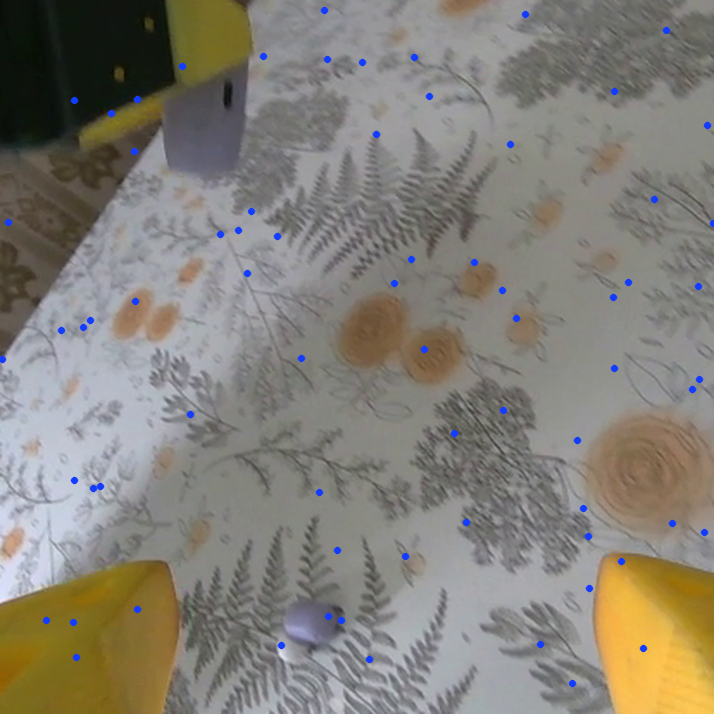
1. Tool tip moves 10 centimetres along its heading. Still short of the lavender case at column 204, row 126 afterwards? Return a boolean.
True
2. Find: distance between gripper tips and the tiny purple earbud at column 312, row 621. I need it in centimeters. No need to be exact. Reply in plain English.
Distance is 18 centimetres.
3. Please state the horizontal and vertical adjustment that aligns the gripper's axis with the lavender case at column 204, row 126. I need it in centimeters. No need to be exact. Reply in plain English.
Shift it 6 centimetres left and 4 centimetres up.
